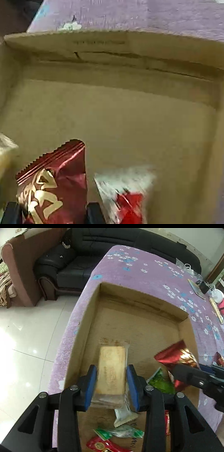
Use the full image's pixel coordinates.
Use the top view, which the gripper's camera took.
Give the depth of the point at (112, 55) relative to the camera. No need to be exact.
Answer: 21 cm
Could you estimate how far the red snack pouch at (52, 206) is from the camera? No need to be exact.
Answer: 9 cm
Please tell me whether the point at (46, 136) or the point at (165, 173) is farther from the camera.
Answer: the point at (46, 136)
Not the pixel distance, the real one: how far is the point at (95, 152) from the red snack pouch at (52, 206)? No need to be exact.
Answer: 9 cm
Measure the straight-line distance from the point at (14, 27) to the point at (73, 134). No need to be exact.
Answer: 123 cm
Distance of the point at (112, 55) relative to the point at (9, 160)? No need to be exact.
Answer: 12 cm
Report the depth value at the point at (9, 160). No need to be exact.
Answer: 20 cm
How far away does the point at (14, 27) sit from the point where this was shot? No need to be exact.
Answer: 123 cm
